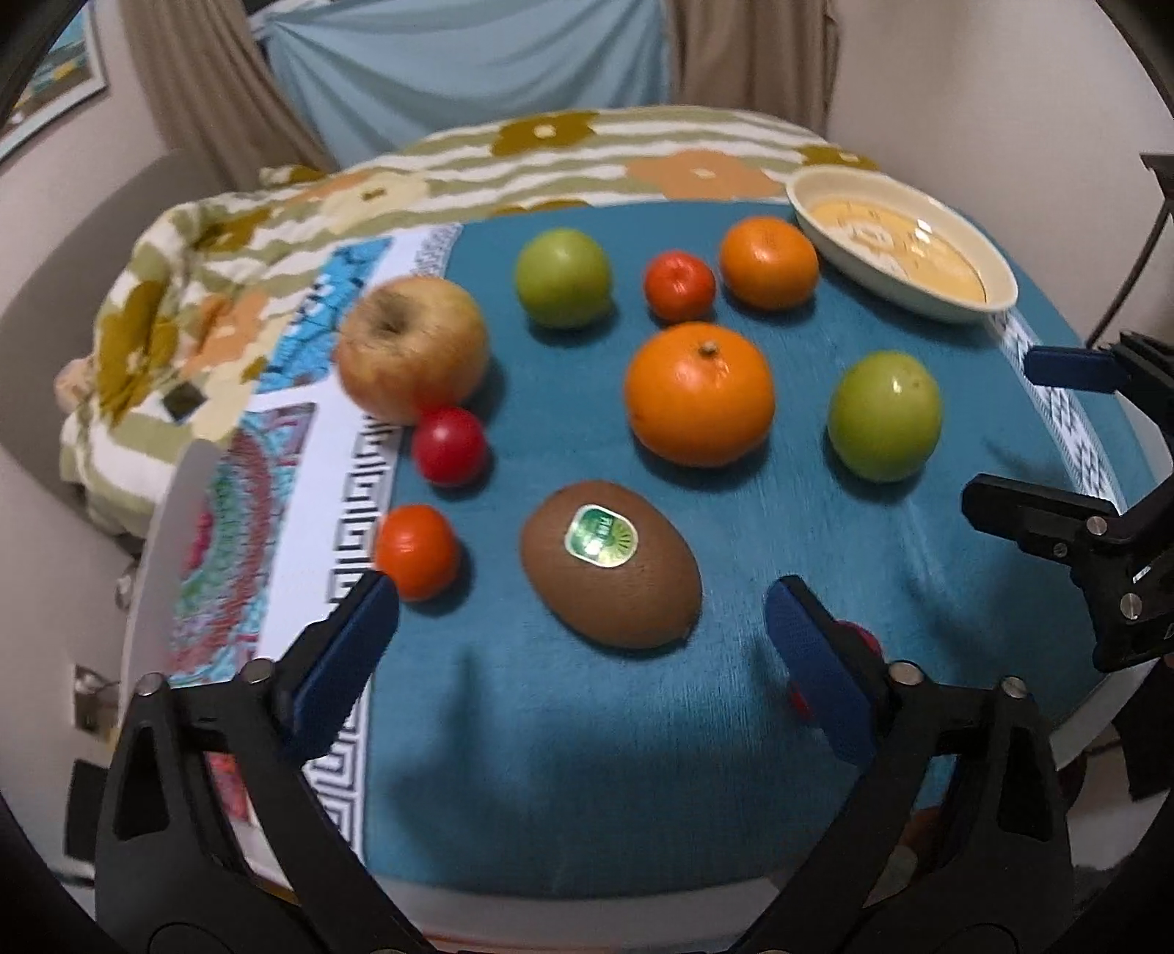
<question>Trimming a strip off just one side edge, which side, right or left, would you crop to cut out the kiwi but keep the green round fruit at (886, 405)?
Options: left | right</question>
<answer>left</answer>
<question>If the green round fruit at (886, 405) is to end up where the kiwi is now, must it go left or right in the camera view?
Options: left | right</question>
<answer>left</answer>
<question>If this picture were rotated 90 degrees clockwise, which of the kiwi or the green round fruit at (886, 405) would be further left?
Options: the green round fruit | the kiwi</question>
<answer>the kiwi</answer>
